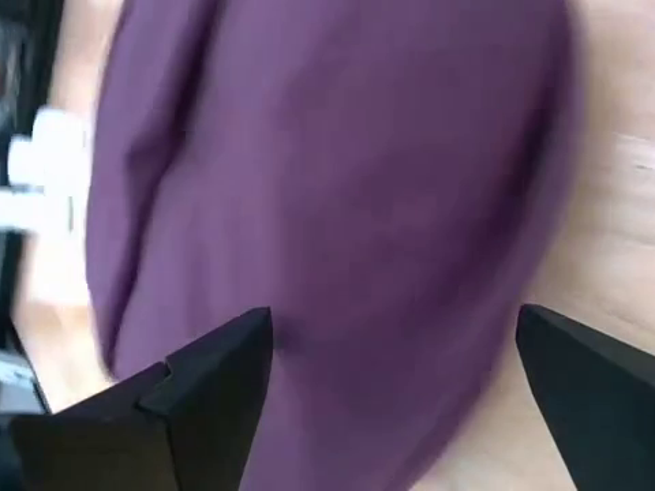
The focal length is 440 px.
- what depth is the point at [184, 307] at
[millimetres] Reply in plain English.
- From the viewpoint of this photo, the point at [184, 307] is 146 millimetres away.
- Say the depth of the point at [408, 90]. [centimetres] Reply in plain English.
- The z-distance from the camera to the point at [408, 90] is 10.6 centimetres.
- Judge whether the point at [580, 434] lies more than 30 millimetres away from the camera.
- Yes
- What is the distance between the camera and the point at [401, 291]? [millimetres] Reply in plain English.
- The camera is separated from the point at [401, 291] by 112 millimetres.
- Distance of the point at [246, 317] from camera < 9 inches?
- Yes
